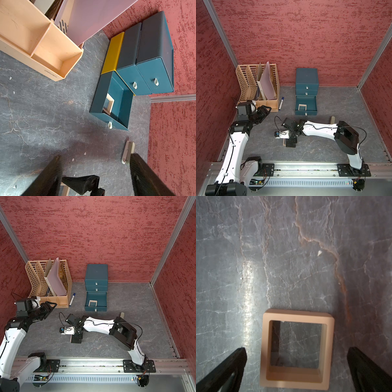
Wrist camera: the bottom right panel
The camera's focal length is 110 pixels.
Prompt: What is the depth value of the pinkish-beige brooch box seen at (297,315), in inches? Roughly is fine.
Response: 4 inches.

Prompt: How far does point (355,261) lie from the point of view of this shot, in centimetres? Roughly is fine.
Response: 12 centimetres.

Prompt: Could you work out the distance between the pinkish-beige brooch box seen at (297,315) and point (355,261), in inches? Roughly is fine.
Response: 3 inches.

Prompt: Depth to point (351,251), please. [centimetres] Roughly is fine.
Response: 12 centimetres.

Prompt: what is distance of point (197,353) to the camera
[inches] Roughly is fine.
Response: 5 inches.

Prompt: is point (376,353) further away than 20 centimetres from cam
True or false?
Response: False.

